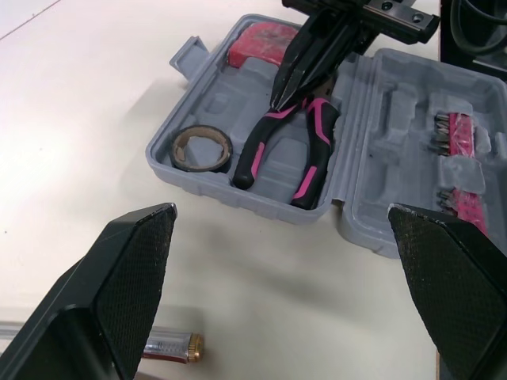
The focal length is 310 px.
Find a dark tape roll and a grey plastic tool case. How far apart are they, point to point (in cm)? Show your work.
Dark tape roll: at (210, 132), depth ≈ 21.9 cm
Grey plastic tool case: at (390, 95), depth ≈ 25.0 cm
Difference in the image plane ≈ 14.6 cm
Depth difference = 25.0 − 21.9 = 3.1 cm
Straight-line distance = √(difference in the image plane² + depth difference²) = √(14.6² + 3.1²) = 14.9 cm
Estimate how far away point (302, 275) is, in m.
0.179
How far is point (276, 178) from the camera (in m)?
0.209
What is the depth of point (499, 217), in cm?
20.9
